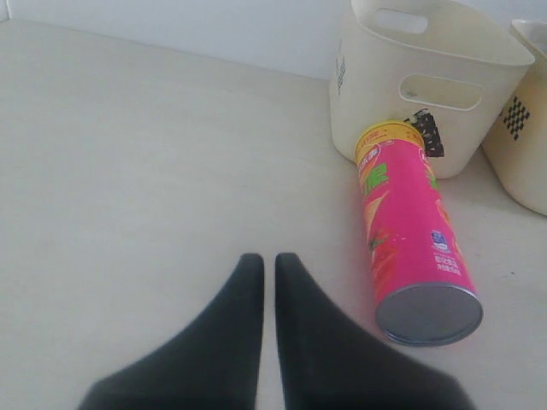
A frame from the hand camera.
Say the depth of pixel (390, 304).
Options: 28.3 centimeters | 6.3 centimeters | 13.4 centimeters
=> 28.3 centimeters
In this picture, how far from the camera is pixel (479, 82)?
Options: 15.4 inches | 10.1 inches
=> 15.4 inches
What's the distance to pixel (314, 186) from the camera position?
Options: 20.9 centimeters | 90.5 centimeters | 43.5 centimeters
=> 43.5 centimeters
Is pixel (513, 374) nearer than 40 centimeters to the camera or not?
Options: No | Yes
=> Yes
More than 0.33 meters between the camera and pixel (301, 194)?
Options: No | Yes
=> Yes
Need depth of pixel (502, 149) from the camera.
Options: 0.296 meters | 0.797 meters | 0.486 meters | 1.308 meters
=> 0.486 meters
